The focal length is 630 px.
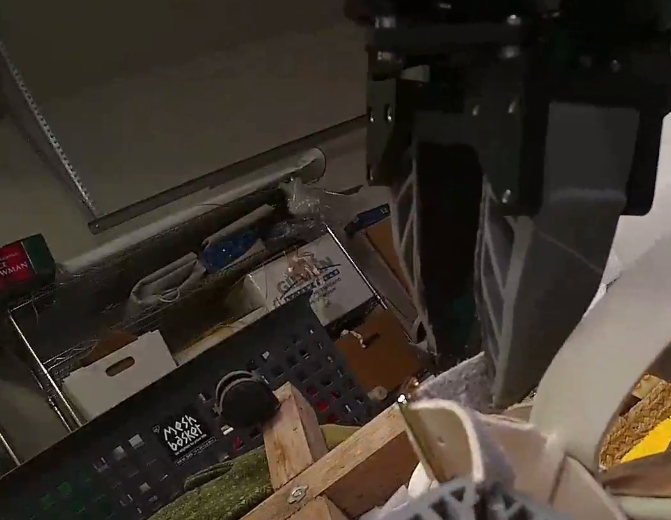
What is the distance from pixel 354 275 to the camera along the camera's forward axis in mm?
2615

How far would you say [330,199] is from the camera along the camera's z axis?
2876mm

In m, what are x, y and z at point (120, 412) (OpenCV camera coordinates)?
(-0.254, 0.174, 0.755)

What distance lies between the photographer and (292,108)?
328.2 centimetres

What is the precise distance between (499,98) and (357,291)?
2459mm

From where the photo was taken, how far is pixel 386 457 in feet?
1.411

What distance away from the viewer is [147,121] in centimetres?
298.8

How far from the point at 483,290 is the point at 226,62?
3.307m

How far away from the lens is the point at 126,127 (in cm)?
293.9

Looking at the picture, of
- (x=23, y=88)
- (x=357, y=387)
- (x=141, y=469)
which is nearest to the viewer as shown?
(x=141, y=469)

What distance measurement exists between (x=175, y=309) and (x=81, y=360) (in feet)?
1.301

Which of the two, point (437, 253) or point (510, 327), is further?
point (437, 253)

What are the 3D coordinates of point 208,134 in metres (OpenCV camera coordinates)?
(-0.593, -0.584, 3.068)

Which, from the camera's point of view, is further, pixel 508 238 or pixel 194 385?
pixel 194 385

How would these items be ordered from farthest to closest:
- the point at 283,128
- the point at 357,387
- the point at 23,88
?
1. the point at 283,128
2. the point at 23,88
3. the point at 357,387

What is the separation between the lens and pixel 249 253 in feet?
8.283

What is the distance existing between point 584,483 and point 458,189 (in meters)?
0.097

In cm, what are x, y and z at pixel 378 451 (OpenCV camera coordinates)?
(2.6, 13.2, 42.8)

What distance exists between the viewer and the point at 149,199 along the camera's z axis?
9.311ft

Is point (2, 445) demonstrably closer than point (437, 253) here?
No

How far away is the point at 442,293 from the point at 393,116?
0.054 meters

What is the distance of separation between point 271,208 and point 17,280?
3.200ft

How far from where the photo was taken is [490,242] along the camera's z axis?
0.491 ft
